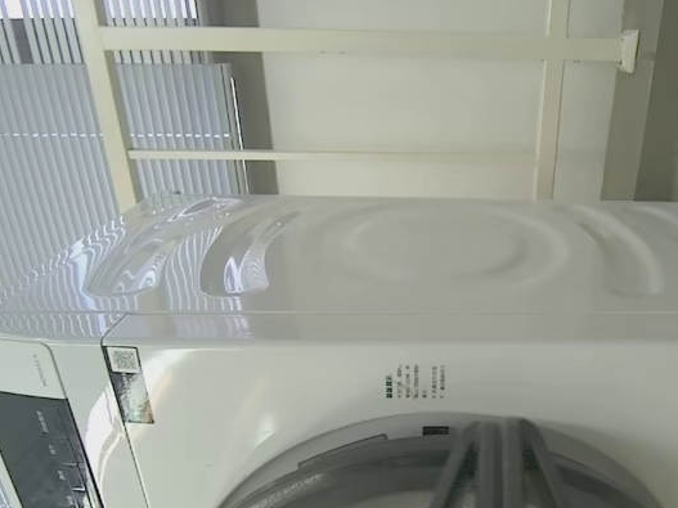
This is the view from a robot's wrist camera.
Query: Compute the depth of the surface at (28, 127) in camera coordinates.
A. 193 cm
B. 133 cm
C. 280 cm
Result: B.
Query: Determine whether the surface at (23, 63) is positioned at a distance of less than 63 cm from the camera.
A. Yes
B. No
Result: B.
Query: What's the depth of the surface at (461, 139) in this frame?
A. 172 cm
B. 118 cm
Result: B.
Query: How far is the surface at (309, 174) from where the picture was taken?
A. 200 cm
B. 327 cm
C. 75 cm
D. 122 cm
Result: D.
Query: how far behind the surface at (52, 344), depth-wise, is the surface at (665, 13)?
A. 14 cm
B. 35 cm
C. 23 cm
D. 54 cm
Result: D.
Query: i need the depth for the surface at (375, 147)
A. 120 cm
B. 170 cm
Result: A.
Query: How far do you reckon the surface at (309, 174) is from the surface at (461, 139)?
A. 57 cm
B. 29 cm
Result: B.
